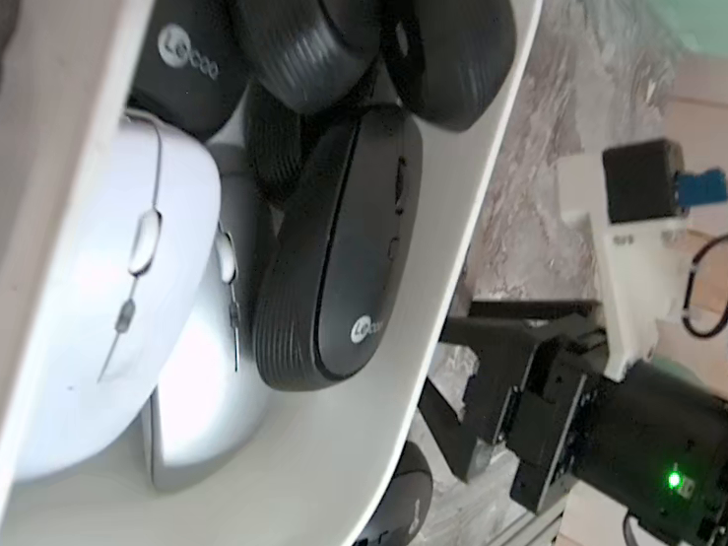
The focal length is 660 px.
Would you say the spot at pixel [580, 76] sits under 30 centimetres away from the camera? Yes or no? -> no
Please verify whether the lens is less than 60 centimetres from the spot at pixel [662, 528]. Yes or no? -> yes
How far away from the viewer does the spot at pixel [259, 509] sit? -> roughly 24.4 centimetres
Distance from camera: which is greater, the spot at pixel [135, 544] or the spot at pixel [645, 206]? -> the spot at pixel [645, 206]
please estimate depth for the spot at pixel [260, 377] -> roughly 23.6 centimetres
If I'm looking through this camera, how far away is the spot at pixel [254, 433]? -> roughly 25.6 centimetres
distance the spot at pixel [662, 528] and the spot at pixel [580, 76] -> roughly 28.3 centimetres
